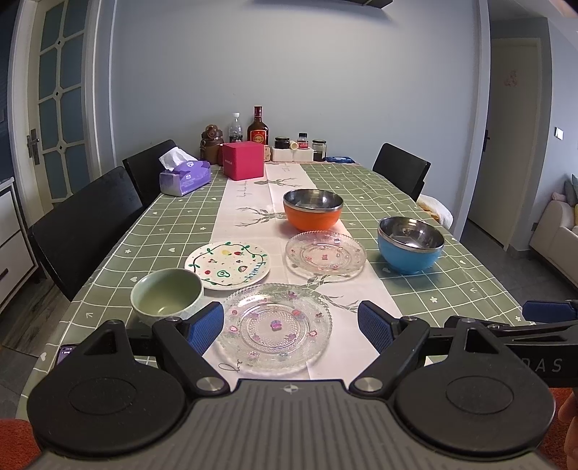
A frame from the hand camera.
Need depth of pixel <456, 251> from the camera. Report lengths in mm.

~534 mm

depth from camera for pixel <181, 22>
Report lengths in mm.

~885 mm

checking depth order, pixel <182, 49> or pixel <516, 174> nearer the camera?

pixel <182, 49>

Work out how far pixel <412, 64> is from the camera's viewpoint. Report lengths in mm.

~1092 mm

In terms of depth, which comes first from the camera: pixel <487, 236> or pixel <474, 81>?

pixel <474, 81>

